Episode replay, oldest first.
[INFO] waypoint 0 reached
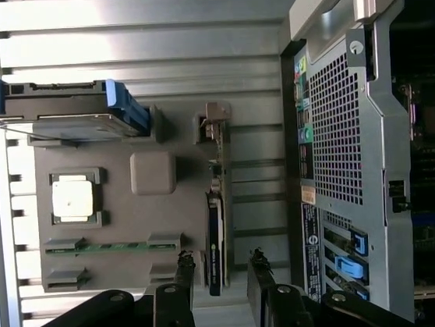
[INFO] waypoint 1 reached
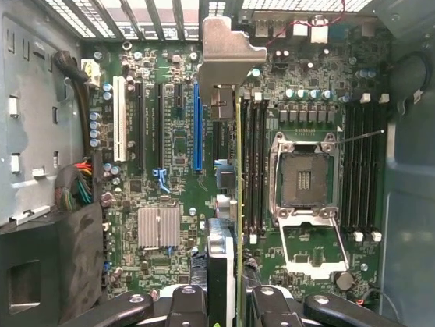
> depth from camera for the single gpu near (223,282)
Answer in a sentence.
The single gpu near (223,282) sits about 12.2 cm away.
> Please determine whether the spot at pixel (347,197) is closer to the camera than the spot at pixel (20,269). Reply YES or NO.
NO.
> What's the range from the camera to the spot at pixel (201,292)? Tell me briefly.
Approximately 10.6 cm.
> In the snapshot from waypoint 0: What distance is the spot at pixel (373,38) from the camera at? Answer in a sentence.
The spot at pixel (373,38) sits about 20.4 cm away.
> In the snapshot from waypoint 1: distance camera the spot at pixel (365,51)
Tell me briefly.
About 33.6 cm from the camera.
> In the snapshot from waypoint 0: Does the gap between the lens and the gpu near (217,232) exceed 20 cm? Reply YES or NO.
YES.
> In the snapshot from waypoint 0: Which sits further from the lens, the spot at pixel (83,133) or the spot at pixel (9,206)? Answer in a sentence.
The spot at pixel (9,206) is the farther one.
